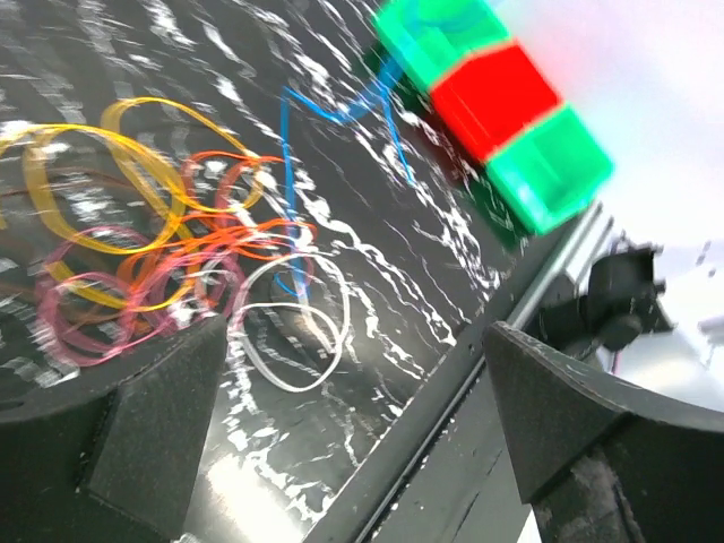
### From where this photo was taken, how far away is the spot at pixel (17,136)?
Looks like 34.1 cm.

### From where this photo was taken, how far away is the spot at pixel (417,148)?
Looks like 56.5 cm.

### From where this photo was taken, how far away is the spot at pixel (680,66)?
Looks like 57.7 cm.

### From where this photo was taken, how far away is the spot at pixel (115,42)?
Looks like 41.5 cm.

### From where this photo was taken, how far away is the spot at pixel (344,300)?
Looks like 42.4 cm.

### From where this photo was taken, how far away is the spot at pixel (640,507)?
Looks like 7.1 cm.

